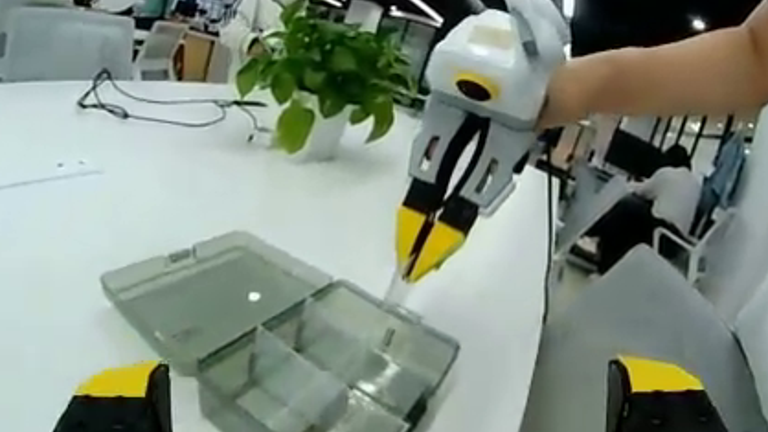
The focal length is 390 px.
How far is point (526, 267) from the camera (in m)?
0.594
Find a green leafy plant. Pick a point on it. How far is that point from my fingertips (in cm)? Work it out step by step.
Where the fingertips would meet: pixel (395, 377), depth: about 11.6 cm
Green leafy plant: pixel (350, 68), depth: about 66.4 cm
Forward = object depth - fingertip depth = 66.4 - 11.6 = 54.8 cm
Right of the fingertips: about -6.6 cm
Down from the fingertips: about -28.5 cm
Distance = sqrt(forward^2 + right^2 + down^2) = sqrt(54.8^2 + (-6.6)^2 + (-28.5)^2) = 62.1 cm
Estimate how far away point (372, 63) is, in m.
0.687
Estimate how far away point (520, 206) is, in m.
0.963
